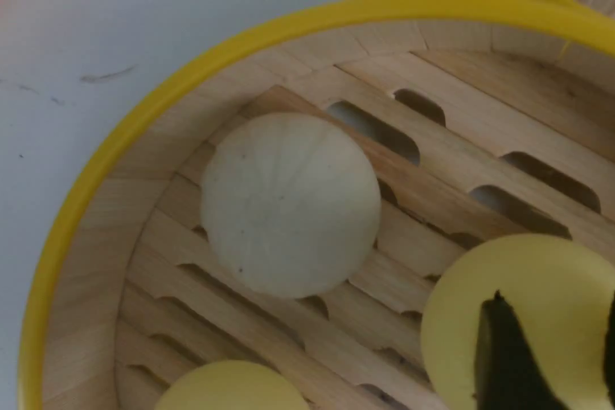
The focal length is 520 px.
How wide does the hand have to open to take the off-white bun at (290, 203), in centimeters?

5.2 centimetres

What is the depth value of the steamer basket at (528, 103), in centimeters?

15.2 centimetres

